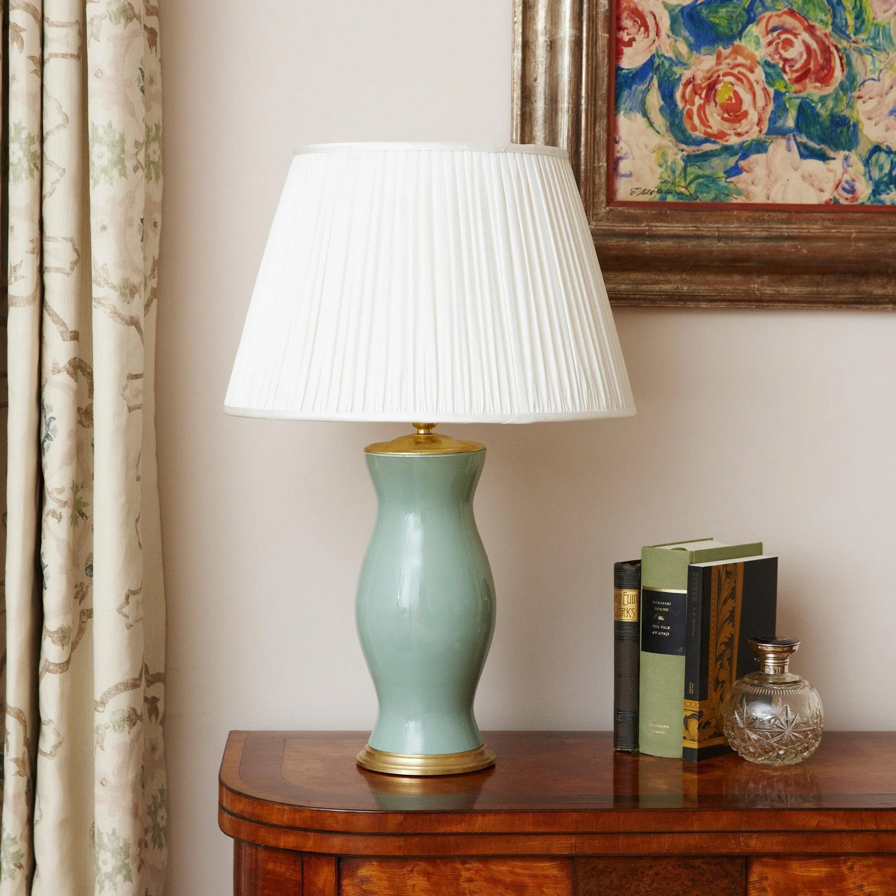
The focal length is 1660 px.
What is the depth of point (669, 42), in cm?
192.0
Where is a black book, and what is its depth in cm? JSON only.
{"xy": [721, 642], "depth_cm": 173.3}
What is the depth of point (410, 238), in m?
1.535
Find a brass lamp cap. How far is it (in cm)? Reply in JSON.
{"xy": [424, 443], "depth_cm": 166.2}
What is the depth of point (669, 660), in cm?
172.8
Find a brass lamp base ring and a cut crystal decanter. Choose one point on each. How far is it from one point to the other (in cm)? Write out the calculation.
Brass lamp base ring: pixel (425, 761), depth: about 165.5 cm
Cut crystal decanter: pixel (773, 708), depth: about 170.1 cm
Offset across the image: about 35.8 cm
Depth offset = 170.1 - 165.5 = 4.6 cm
Total distance = sqrt(offset across the image^2 + depth offset^2) = sqrt(35.8^2 + 4.6^2) = 36.1 cm
